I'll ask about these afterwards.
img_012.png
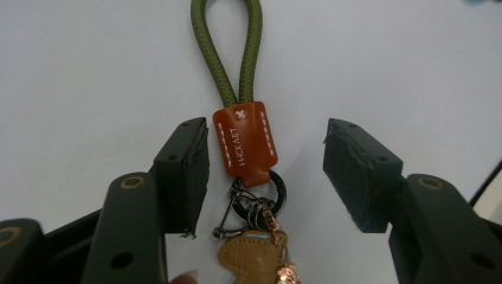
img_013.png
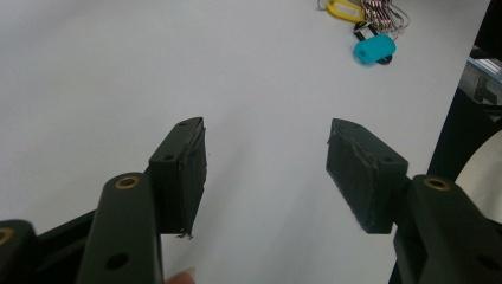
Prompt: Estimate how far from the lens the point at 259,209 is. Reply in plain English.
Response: In camera coordinates, the point at 259,209 has a depth of 15.6 centimetres.

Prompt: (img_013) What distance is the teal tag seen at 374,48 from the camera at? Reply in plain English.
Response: The distance from the camera to the teal tag seen at 374,48 comes out to 22.1 centimetres.

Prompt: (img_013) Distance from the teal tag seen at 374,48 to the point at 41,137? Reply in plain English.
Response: Between the point at 41,137 and the teal tag seen at 374,48, the distance is 24.9 centimetres.

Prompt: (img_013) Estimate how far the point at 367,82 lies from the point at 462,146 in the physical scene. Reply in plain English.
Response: Straight-line distance, the point at 462,146 to the point at 367,82: 19.6 centimetres.

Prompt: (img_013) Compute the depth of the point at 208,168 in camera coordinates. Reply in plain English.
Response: The distance from the camera to the point at 208,168 comes out to 15.7 centimetres.

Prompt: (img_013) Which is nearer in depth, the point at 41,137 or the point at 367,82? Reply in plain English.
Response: Of the point at 41,137 and the point at 367,82, the one in front from the camera's view is the point at 41,137.

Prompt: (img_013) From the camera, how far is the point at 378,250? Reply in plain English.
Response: From the look of it, the point at 378,250 is 16.6 centimetres from the camera.

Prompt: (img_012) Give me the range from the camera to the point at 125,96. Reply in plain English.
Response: The distance from the camera to the point at 125,96 is 12.3 centimetres.

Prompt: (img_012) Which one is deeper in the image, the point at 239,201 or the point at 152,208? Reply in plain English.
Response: In terms of distance to the camera, between the point at 152,208 and the point at 239,201 the larger belongs to the point at 239,201.

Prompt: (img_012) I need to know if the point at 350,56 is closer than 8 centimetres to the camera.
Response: no

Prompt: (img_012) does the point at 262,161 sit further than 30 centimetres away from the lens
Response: no

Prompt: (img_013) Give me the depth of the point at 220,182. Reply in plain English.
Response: From the look of it, the point at 220,182 is 15.6 centimetres from the camera.

